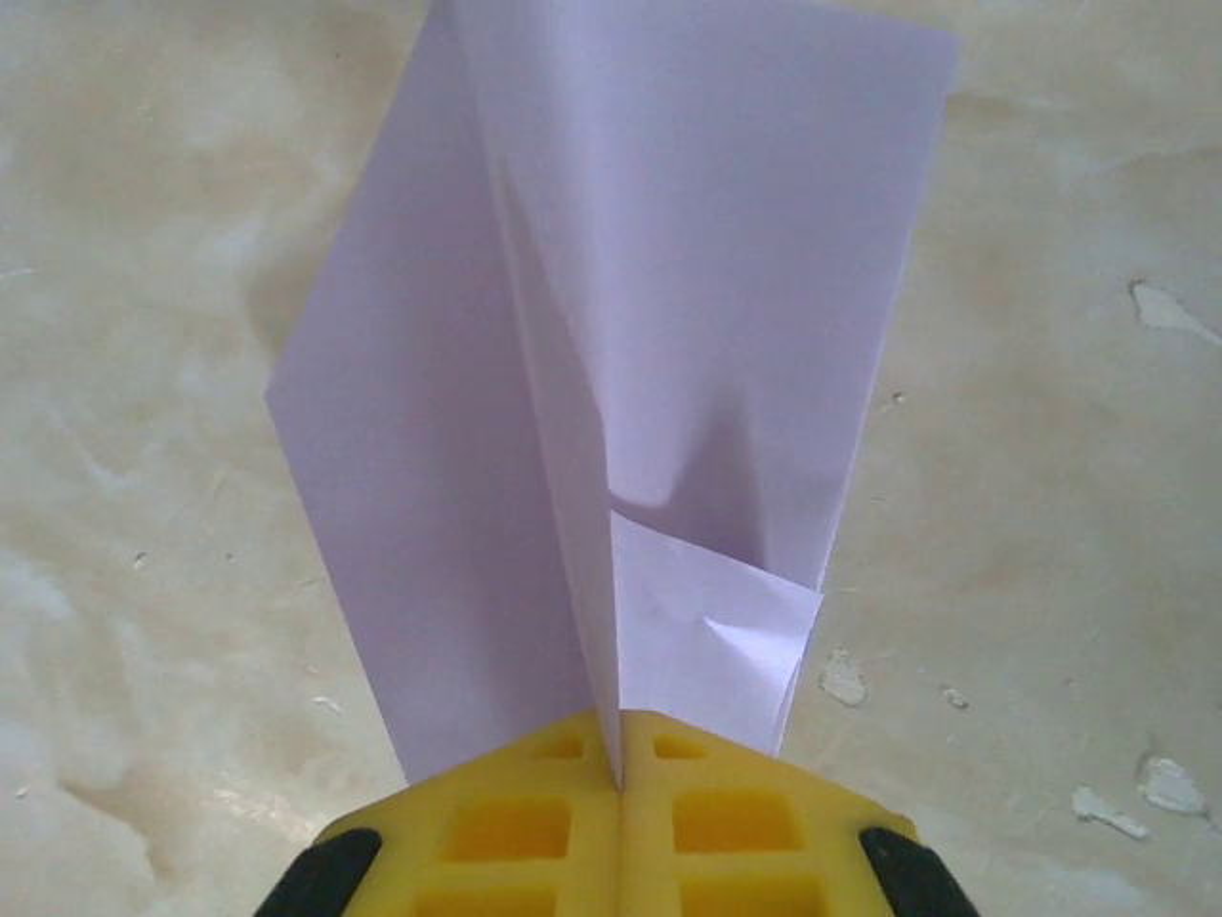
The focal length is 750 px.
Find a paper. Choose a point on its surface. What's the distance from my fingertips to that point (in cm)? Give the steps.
Where the fingertips would meet: at (616, 750), depth ≈ 9.3 cm
Paper: at (569, 390), depth ≈ 12.6 cm
Ahead = object depth - fingertip depth = 12.6 - 9.3 = 3.3 cm
Right of the fingertips ≈ -0.8 cm
Down from the fingertips ≈ -4.8 cm
Straight-line distance = √(ahead² + right² + down²) = √(3.3² + (-0.8)² + (-4.8)²) = 5.9 cm
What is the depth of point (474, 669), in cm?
12.0
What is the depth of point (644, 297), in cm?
12.7
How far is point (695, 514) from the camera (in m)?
0.120
